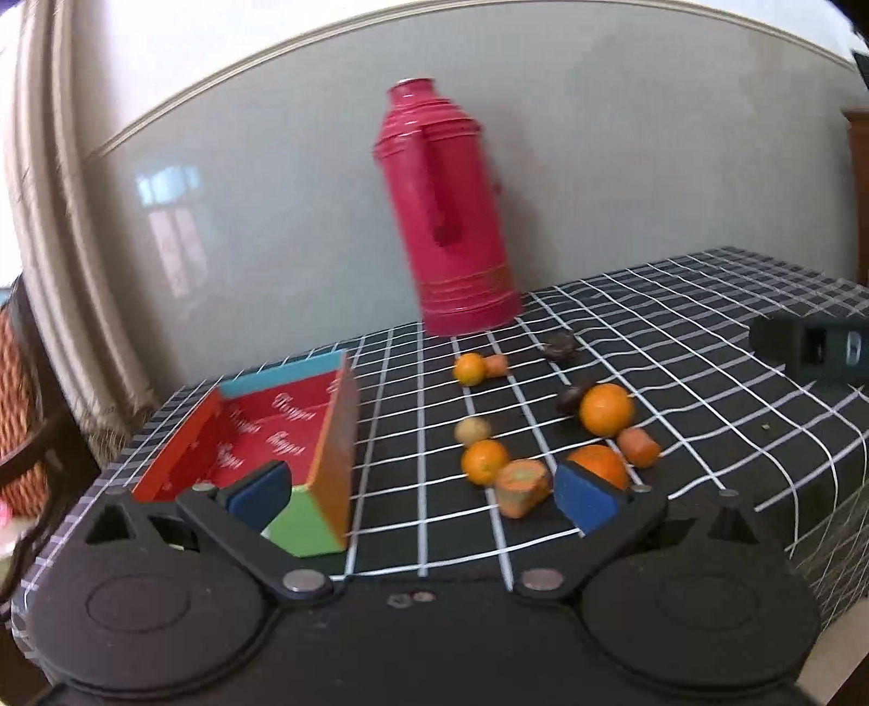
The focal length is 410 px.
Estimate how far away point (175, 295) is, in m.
0.658
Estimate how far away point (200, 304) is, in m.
0.668
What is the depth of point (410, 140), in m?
0.421
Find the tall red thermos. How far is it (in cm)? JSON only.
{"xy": [453, 216], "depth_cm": 48.6}
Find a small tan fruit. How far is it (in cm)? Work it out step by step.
Position in the image: (472, 430)
Opposite edges: (455, 437), (488, 422)
Size in pixels = sqrt((488 - 455)**2 + (437 - 422)**2) = 36 px
Physical size ~ 2.8 cm
Depth = focal length * physical size / size in pixels = 410 * 2.8 / 36 = 31.9 cm
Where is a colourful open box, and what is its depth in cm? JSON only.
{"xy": [254, 428], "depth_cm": 43.4}
